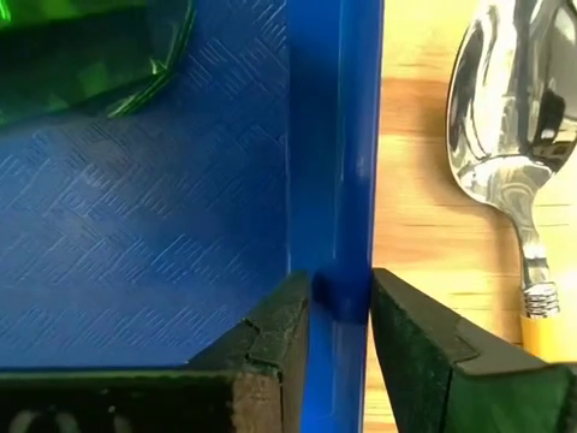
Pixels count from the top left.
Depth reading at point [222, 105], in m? 0.117 m
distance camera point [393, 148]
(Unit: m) 0.119 m
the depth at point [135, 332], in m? 0.134 m
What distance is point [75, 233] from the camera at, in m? 0.126 m
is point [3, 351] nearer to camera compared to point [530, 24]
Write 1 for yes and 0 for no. 0
